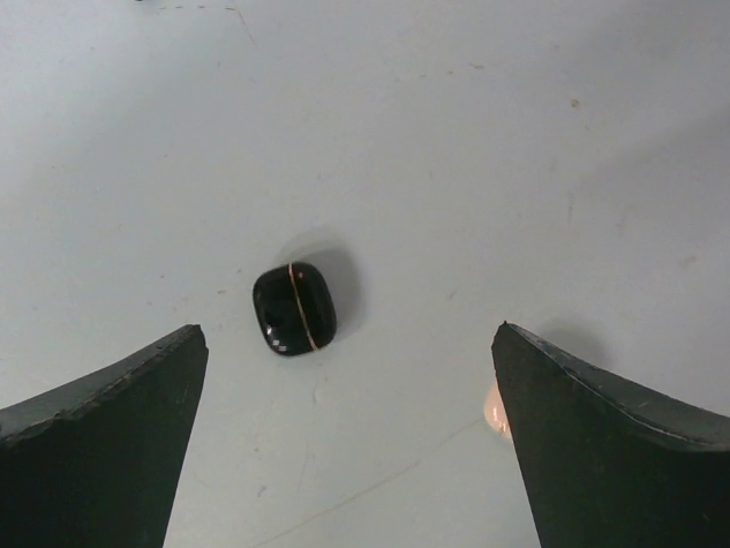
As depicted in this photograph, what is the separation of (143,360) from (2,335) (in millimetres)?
305

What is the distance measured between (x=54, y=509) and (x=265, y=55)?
0.286 m

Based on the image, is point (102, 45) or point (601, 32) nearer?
point (601, 32)

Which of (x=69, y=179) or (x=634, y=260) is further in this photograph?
(x=69, y=179)

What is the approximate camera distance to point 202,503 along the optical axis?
315 millimetres

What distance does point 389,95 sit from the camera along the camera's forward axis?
0.292 meters

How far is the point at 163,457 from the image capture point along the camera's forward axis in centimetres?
11.2

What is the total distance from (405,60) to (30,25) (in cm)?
25.5

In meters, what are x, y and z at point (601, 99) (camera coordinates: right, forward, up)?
(0.130, 0.276, 0.096)

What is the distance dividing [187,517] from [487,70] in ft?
1.086

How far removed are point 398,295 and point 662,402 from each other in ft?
0.684

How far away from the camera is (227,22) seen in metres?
0.305

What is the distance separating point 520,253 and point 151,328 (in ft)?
0.768

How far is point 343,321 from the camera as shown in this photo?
0.981 ft

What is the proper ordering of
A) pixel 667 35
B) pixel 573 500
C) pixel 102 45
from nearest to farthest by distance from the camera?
1. pixel 573 500
2. pixel 667 35
3. pixel 102 45

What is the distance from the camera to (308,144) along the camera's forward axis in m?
0.300

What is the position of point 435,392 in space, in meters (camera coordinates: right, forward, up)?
(0.041, 0.292, -0.070)

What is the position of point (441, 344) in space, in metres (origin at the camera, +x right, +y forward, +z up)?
(0.044, 0.291, -0.041)

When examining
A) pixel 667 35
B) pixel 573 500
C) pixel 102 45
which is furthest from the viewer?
pixel 102 45

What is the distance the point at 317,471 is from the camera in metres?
0.303

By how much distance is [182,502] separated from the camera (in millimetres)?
317

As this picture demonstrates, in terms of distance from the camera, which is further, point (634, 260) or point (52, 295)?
point (52, 295)

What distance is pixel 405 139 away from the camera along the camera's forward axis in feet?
0.955
